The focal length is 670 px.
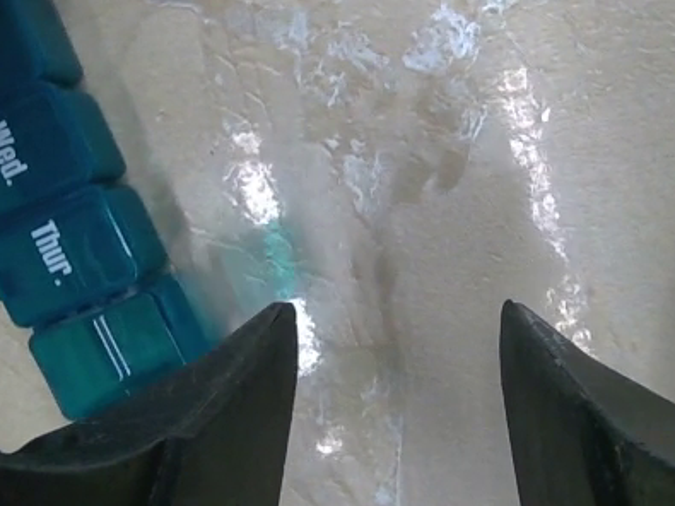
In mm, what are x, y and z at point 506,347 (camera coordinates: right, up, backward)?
(34, -19, -134)

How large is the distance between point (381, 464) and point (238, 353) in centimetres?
10.8

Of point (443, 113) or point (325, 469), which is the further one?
point (325, 469)

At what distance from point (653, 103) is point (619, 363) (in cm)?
7.4

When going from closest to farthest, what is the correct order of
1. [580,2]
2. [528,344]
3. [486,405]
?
[528,344] < [580,2] < [486,405]

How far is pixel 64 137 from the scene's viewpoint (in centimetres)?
17.6

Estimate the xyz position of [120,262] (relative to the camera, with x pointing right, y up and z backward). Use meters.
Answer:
(-0.056, -0.002, -0.180)

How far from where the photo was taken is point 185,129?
196 mm

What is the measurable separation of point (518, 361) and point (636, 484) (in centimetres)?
6.1

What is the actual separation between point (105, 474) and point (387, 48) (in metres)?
0.151

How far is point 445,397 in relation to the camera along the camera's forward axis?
0.648 ft

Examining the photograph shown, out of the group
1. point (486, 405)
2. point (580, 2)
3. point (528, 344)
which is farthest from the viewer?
point (486, 405)

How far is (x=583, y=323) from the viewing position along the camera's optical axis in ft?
0.616

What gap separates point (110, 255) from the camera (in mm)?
180

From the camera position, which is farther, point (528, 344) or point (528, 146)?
point (528, 146)

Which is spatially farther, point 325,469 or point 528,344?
point 325,469

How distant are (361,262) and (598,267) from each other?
0.222 feet

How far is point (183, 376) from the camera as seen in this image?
0.102m

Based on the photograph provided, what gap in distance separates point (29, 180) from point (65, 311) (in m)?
0.036

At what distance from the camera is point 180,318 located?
0.186 meters

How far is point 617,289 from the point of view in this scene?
0.605ft

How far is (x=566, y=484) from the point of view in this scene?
0.287 ft

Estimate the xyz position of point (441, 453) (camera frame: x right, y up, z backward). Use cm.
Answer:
(3.1, -6.0, -20.1)
